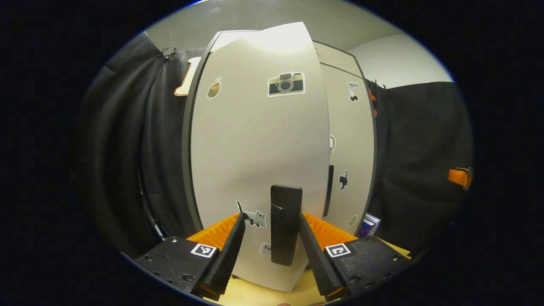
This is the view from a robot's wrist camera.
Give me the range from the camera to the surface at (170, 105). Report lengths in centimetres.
Looking through the camera, the surface at (170, 105) is about 48.6 centimetres away.
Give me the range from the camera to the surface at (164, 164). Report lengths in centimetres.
Looking through the camera, the surface at (164, 164) is about 50.2 centimetres away.
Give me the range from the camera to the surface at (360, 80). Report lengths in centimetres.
Looking through the camera, the surface at (360, 80) is about 30.1 centimetres away.
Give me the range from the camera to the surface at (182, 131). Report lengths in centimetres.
Looking through the camera, the surface at (182, 131) is about 21.3 centimetres away.
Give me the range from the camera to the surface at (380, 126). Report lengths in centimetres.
Looking through the camera, the surface at (380, 126) is about 72.2 centimetres away.
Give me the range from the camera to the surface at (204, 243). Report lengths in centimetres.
Looking through the camera, the surface at (204, 243) is about 7.1 centimetres away.
